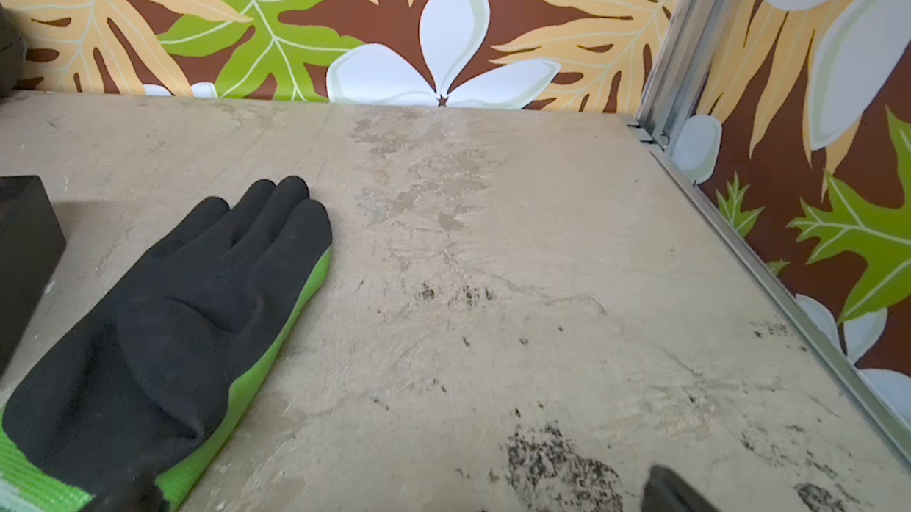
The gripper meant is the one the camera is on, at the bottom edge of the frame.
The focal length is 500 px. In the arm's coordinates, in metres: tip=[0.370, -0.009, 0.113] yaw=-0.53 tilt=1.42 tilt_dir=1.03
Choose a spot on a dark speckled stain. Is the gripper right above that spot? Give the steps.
Dark speckled stain: at (564, 484)
Spot straight below the gripper: below the picture
Offset right in the picture ≈ 0.076 m
Offset up in the picture ≈ 0.060 m
Picture right, in the arm's axes = (cos(yaw), sin(yaw)) = (cos(-0.53), sin(-0.53)) = (0.863, -0.506)
Picture up, in the arm's axes = (-sin(yaw), cos(yaw)) = (0.506, 0.863)
Move = offset right × picture right + offset up × picture up = 0.076 × (0.863, -0.506) + 0.060 × (0.506, 0.863) = (0.096, 0.013) m
New position = tip + move = (0.370, -0.009) + (0.096, 0.013) = (0.466, 0.004) m
Length of the move = √(0.096² + 0.013²) = 0.097 m
Lined up (within 0.02 m)? 0.097 ≥ 0.02, so no
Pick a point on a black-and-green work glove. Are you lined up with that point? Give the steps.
Black-and-green work glove: at (142, 386)
Spot straight below the gripper: below the picture
Offset right in the picture ≈ -0.098 m
Offset up in the picture ≈ 0.079 m
Picture right, in the arm's axes = (cos(yaw), sin(yaw)) = (cos(-0.53), sin(-0.53)) = (0.863, -0.506)
Picture up, in the arm's axes = (-sin(yaw), cos(yaw)) = (0.506, 0.863)
Move = offset right × picture right + offset up × picture up = -0.098 × (0.863, -0.506) + 0.079 × (0.506, 0.863) = (-0.045, 0.118) m
New position = tip + move = (0.370, -0.009) + (-0.045, 0.118) = (0.325, 0.109) m
Length of the move = √((-0.045)² + 0.118²) = 0.126 m
Lined up (within 0.02 m)? 0.126 ≥ 0.02, so no
